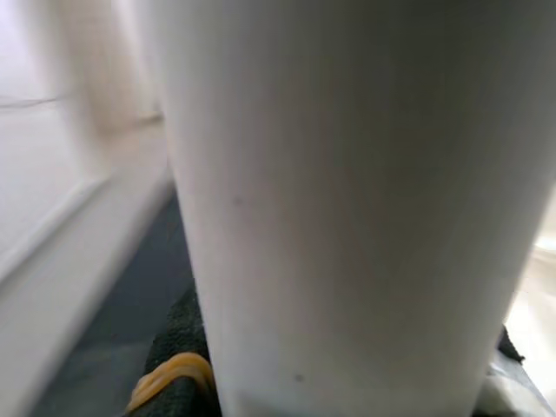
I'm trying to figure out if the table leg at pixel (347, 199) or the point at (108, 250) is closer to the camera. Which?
The table leg at pixel (347, 199)

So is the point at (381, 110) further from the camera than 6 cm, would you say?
No

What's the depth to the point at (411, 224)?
4.4 cm

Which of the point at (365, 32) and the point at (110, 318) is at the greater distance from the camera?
The point at (110, 318)

